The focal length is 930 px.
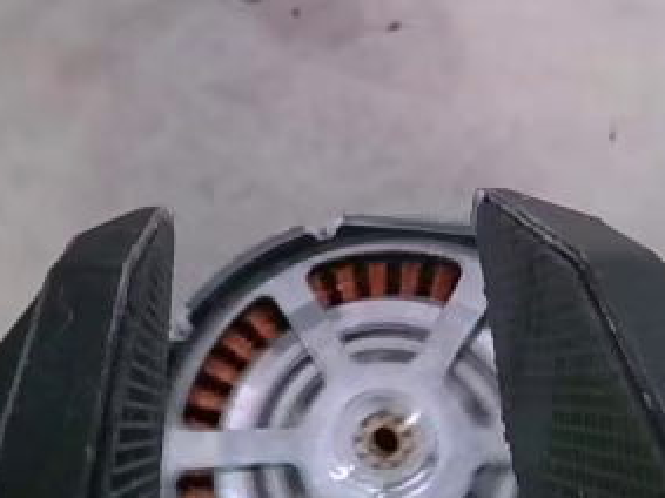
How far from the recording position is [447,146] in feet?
0.736

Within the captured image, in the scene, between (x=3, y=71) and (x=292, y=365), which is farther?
(x=3, y=71)

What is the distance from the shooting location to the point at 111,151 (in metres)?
0.233

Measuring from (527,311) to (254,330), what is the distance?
0.089m

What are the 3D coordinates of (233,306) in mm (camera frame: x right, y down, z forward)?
(-18, 10, 173)

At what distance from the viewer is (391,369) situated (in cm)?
16.9

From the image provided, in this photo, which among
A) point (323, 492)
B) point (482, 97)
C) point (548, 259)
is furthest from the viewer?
point (482, 97)

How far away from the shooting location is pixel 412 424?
0.543 feet

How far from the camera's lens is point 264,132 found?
0.232m

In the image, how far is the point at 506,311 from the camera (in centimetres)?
9.7

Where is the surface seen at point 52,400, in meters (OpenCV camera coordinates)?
(-0.020, 0.011, 0.067)

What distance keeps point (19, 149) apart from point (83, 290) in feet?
0.572

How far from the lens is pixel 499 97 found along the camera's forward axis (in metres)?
0.230

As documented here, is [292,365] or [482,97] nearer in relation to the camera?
[292,365]

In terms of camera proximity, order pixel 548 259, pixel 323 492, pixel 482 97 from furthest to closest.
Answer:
pixel 482 97 > pixel 323 492 > pixel 548 259

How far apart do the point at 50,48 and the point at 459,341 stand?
149 millimetres

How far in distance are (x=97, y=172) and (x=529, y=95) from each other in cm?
10.9

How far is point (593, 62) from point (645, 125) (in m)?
0.022

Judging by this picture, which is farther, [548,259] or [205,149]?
[205,149]

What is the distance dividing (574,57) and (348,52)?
5.6 cm

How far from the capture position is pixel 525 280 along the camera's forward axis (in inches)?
3.54

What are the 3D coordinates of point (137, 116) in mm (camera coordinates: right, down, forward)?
(-51, -35, 237)

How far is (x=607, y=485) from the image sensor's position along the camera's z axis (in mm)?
72
